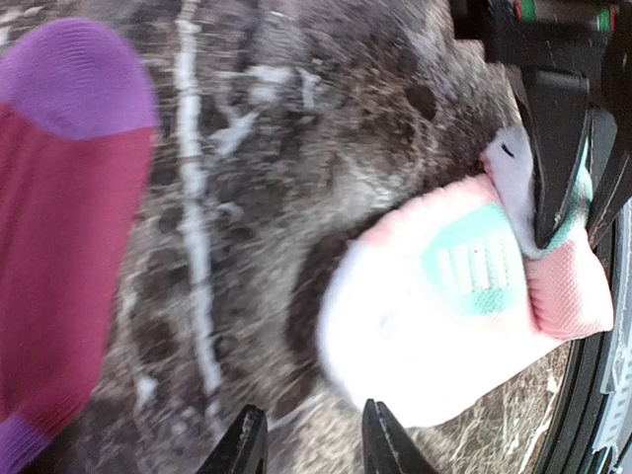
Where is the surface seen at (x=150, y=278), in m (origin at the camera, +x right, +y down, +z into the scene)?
(-0.054, 0.014, 0.108)

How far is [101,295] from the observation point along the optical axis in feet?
0.33

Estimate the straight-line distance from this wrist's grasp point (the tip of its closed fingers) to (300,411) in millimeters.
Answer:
27

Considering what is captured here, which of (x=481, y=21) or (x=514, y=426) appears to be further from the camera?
(x=514, y=426)

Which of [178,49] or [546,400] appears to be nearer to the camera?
[178,49]

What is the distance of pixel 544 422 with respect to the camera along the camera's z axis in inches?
5.78

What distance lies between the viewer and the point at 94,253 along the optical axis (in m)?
0.10

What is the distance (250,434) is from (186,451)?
0.188 feet

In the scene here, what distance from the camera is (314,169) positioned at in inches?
4.81

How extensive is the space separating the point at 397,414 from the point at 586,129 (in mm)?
116

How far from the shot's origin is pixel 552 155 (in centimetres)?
8.5

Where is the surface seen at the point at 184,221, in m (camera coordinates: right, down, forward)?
(-0.042, -0.006, 0.111)

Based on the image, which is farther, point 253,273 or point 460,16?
point 253,273

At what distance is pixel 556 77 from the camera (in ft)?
0.22

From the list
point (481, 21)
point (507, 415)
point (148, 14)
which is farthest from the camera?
point (507, 415)

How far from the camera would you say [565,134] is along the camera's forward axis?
0.253ft

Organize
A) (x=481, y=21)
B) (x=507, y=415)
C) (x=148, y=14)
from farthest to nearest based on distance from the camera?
(x=507, y=415) → (x=148, y=14) → (x=481, y=21)

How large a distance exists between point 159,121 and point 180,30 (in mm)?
42

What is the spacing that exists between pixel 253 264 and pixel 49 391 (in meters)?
0.09

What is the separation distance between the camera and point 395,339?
0.12 metres

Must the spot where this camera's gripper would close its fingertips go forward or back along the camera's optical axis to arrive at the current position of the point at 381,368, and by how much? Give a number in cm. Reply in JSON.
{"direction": "forward", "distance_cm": 2.0}

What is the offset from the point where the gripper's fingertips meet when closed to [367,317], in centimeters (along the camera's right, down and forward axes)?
(1.8, -2.7, 2.0)

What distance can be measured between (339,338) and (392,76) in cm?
10.9

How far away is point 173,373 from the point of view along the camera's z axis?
10.7 cm

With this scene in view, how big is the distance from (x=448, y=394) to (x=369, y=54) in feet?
0.47

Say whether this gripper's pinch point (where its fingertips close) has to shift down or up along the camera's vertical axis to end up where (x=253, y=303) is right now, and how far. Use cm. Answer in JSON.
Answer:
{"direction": "up", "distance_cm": 3.1}

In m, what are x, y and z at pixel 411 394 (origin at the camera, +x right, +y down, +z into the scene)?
(0.039, 0.059, 0.114)
